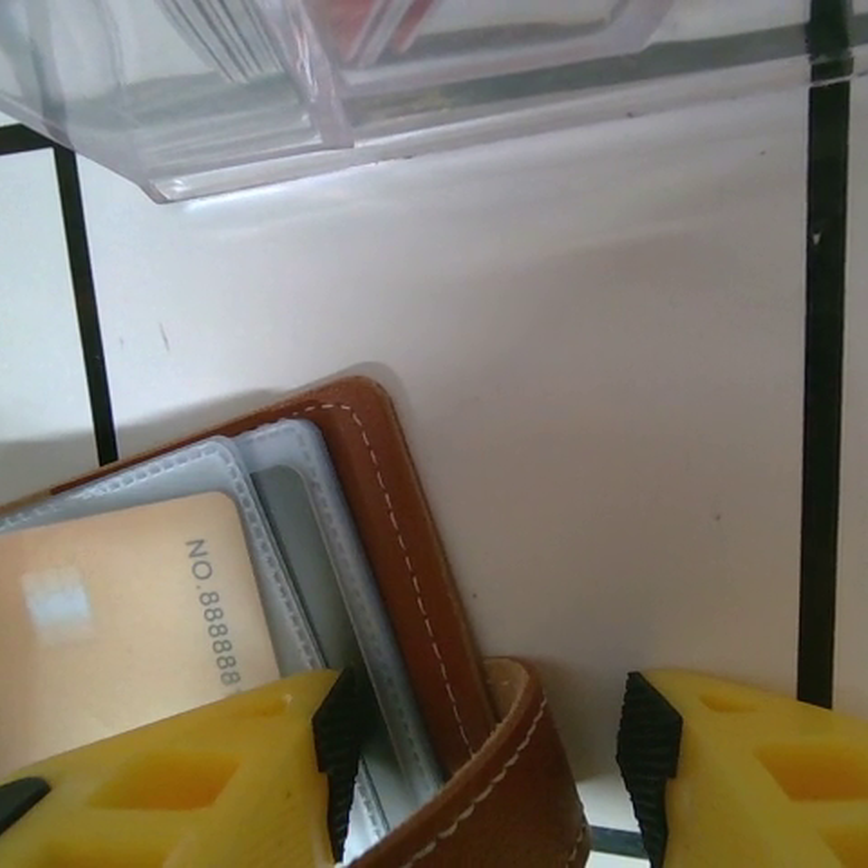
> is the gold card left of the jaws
Yes
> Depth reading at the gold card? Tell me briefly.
That's 0.099 m.
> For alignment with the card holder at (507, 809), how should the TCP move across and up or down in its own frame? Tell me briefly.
0.001 m right and 0.000 m down, then it's aligned.
